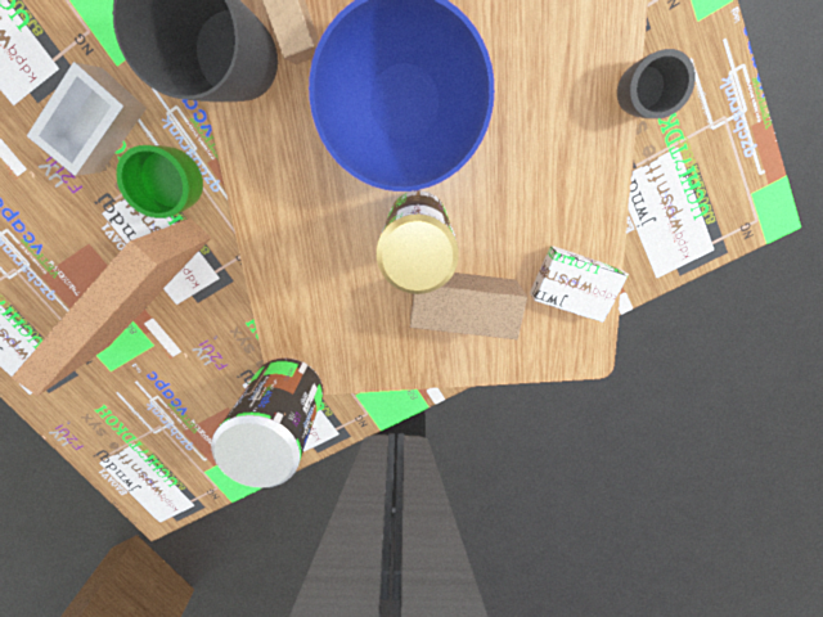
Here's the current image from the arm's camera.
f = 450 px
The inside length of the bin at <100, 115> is 6 centimetres.
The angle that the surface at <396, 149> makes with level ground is 39 degrees.
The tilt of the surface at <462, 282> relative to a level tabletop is 90 degrees.
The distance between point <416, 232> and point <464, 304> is 12 centimetres.
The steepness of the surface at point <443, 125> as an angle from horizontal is 38 degrees.
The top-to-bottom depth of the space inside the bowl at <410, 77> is 6 centimetres.
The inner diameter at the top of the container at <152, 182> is 5 centimetres.
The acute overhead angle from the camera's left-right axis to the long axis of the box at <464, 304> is 7 degrees.
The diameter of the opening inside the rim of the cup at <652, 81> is 4 centimetres.
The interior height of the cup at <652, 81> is 3 centimetres.
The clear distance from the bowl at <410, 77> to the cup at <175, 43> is 4 centimetres.
